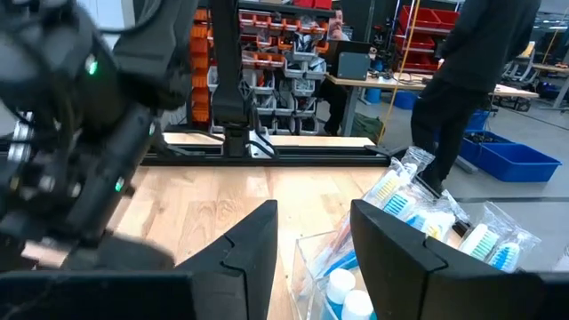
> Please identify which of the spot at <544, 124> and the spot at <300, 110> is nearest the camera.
The spot at <300, 110>
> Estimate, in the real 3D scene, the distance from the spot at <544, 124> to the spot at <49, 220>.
About 5.35 meters
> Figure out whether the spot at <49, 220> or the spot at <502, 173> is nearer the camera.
The spot at <49, 220>
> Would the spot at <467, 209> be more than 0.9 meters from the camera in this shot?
Yes
